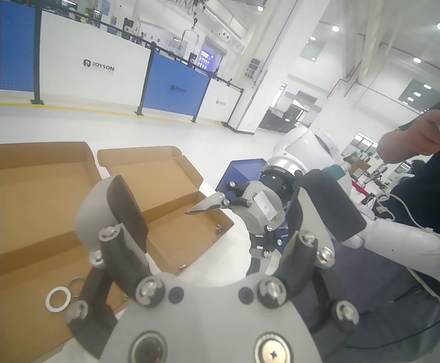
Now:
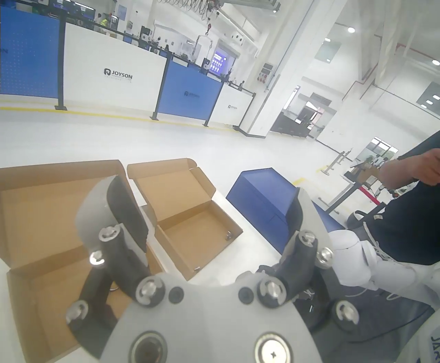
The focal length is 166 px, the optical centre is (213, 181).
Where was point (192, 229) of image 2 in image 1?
[177, 222]
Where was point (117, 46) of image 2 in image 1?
[97, 36]
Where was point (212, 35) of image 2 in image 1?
[199, 31]
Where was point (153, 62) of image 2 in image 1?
[136, 54]
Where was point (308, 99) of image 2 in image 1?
[295, 97]
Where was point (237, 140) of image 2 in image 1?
[226, 136]
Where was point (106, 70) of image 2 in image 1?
[85, 61]
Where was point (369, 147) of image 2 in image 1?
[352, 144]
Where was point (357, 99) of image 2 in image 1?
[342, 96]
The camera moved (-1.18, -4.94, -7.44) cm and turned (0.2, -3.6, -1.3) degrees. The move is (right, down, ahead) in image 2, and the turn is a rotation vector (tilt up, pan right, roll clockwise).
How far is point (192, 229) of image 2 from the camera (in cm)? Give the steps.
In image 1: (177, 222)
Lens distortion: small
With the camera's turn undone = (177, 222) rotated by (-0.2, 3.6, 1.3) degrees = (187, 221)
Disparity in y = 221 - 229 = -8 px, too small to triangulate
Depth by eye: about 71.8 cm
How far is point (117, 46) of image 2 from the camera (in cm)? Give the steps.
In image 1: (97, 36)
Lens distortion: too large to triangulate
Depth by eye: about 211.6 cm
